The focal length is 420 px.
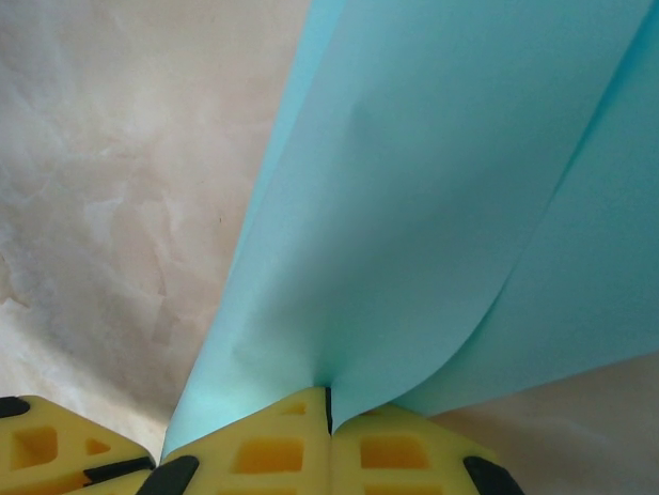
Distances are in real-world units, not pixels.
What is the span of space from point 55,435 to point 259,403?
6.3 cm

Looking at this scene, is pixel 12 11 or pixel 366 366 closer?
pixel 366 366

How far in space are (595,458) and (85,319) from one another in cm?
15.0

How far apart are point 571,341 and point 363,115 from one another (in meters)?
0.045

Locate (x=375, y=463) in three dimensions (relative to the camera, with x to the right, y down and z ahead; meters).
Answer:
(0.008, 0.038, 0.073)

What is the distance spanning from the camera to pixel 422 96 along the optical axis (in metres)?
0.059

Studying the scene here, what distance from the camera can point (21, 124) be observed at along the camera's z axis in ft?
0.406

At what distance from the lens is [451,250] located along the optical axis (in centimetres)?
6.4

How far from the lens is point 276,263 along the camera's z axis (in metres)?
0.081

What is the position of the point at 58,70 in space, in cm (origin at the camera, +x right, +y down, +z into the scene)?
(-6.9, -4.5, 10.6)

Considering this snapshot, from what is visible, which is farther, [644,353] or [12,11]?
[12,11]

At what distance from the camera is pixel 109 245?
0.397 ft

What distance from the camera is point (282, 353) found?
89 millimetres

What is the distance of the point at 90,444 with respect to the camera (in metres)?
0.114

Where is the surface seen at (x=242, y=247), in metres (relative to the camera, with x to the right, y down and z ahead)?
(-0.019, 0.000, 0.092)

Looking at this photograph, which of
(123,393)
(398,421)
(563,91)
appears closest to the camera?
(563,91)

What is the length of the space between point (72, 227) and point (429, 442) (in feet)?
0.394

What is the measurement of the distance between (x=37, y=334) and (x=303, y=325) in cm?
14.8

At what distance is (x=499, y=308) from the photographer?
0.064 m

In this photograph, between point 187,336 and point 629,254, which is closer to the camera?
point 629,254

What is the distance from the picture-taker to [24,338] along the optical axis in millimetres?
184

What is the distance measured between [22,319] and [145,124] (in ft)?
0.433

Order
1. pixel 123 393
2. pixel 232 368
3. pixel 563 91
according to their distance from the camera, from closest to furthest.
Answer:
pixel 563 91
pixel 232 368
pixel 123 393
